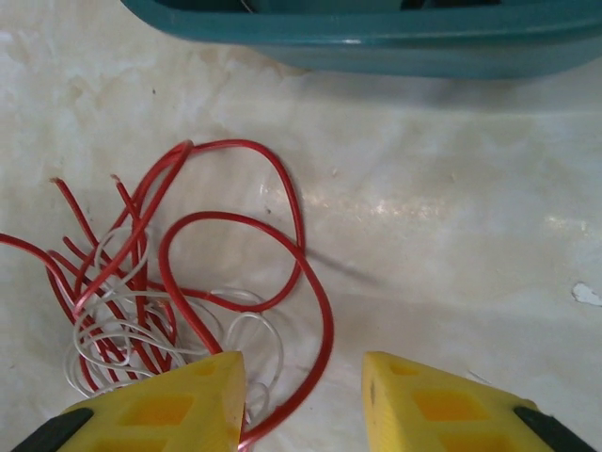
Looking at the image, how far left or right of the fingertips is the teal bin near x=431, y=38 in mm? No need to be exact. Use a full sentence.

The TCP must translate sideways to align with the teal bin near x=431, y=38, by 23 millimeters to the right.

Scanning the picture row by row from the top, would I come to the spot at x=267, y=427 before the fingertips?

No.

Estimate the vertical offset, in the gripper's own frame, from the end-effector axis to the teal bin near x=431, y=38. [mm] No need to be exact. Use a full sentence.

Looking through the wrist camera, the vertical separation between the gripper's forward line and the teal bin near x=431, y=38 is 75 millimeters up.

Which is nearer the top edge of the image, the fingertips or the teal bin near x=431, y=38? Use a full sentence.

The teal bin near x=431, y=38 is closer to the top edge than the fingertips.

